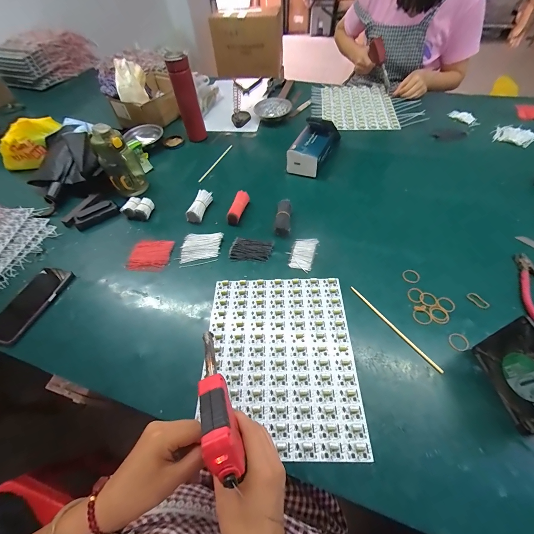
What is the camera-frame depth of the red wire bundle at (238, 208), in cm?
64.0
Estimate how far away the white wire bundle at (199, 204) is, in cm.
65.1
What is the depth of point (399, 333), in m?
0.451
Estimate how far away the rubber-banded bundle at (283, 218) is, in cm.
60.2
